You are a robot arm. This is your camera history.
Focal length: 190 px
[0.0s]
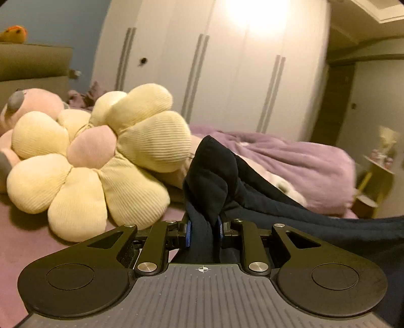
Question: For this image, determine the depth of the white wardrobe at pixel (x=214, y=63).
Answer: 5.4 feet

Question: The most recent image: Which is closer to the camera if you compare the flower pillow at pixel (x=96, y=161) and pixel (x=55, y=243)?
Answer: Pixel (x=55, y=243)

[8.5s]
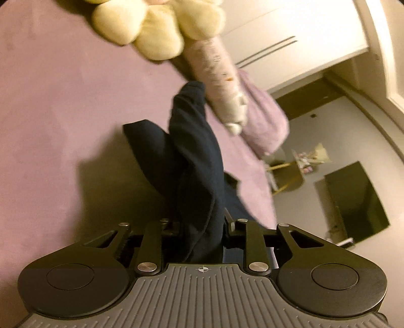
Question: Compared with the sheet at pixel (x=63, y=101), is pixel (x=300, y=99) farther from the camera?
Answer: Yes

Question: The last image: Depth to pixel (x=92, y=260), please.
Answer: 0.2 feet

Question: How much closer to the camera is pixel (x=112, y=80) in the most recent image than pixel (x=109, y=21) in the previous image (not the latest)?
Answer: 3.7 feet

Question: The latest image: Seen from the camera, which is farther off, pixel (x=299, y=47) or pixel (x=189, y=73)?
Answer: Pixel (x=299, y=47)

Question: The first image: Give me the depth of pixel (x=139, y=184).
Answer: 1.3 feet

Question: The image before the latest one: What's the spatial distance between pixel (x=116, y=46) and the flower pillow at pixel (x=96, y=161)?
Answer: 5.9 feet

